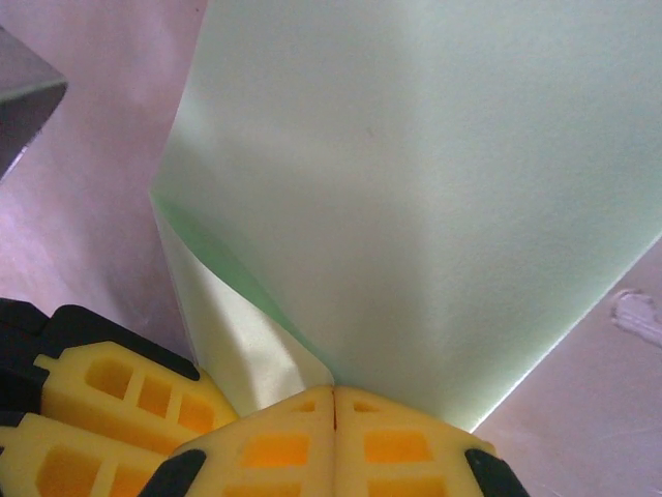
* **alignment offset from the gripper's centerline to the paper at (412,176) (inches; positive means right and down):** (0.6, -2.1)
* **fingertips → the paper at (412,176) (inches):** 2.1
